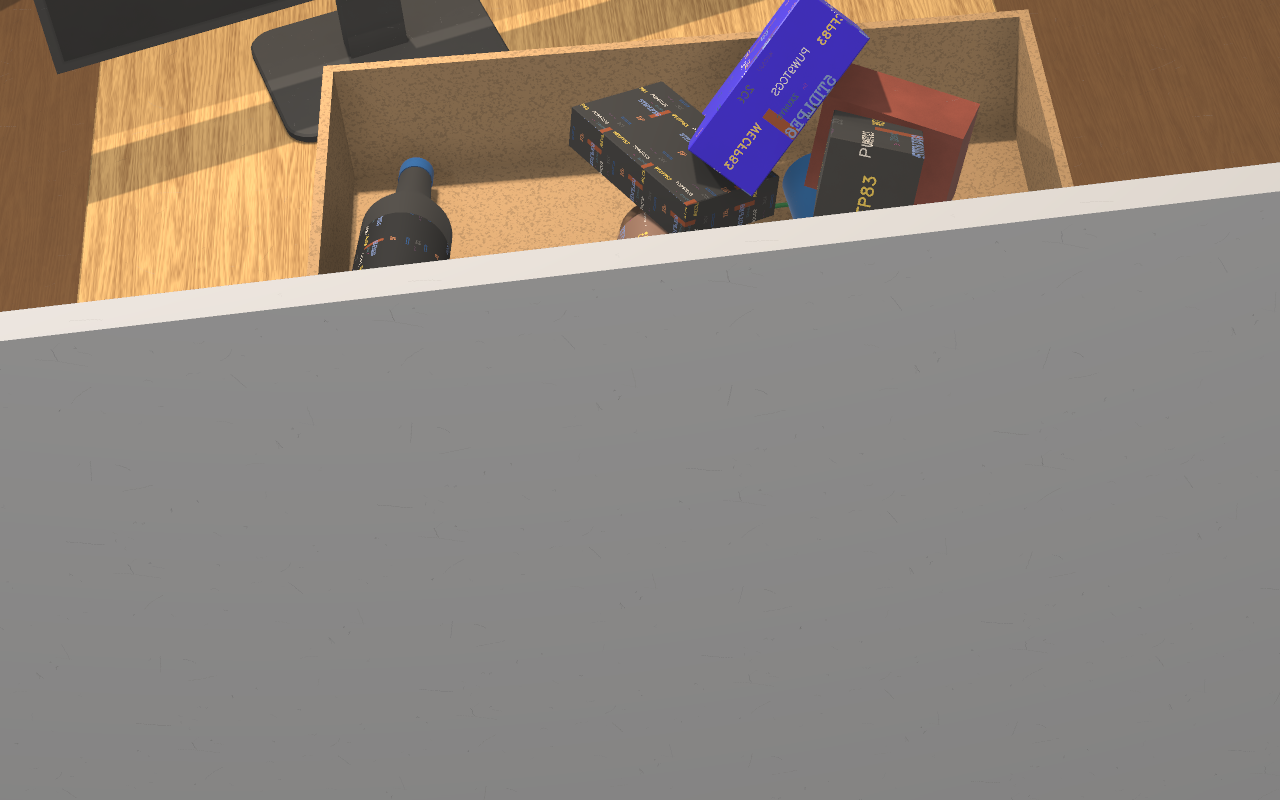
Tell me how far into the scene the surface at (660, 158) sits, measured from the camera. The camera sees the surface at (660, 158) at a depth of 1.85 metres.
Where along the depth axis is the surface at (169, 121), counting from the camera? The distance from the camera to the surface at (169, 121) is 2.14 metres.
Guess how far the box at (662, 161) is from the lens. In this image, the depth of the box at (662, 161) is roughly 1.84 metres.
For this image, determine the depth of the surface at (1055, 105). The distance between the lens and the surface at (1055, 105) is 3.02 metres.
